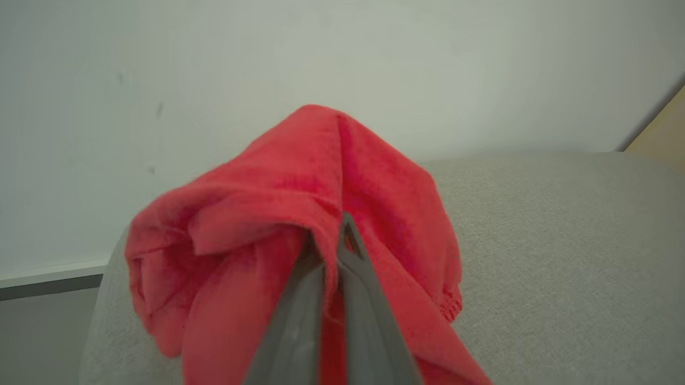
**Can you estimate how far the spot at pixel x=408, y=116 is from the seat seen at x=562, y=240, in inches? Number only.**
11.0

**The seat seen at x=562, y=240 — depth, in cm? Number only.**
20.8

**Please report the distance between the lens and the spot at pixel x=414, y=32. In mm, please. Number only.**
323

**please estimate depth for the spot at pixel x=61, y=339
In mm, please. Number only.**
389

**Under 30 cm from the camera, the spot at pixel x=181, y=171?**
no

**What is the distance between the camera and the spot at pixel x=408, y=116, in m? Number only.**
0.409

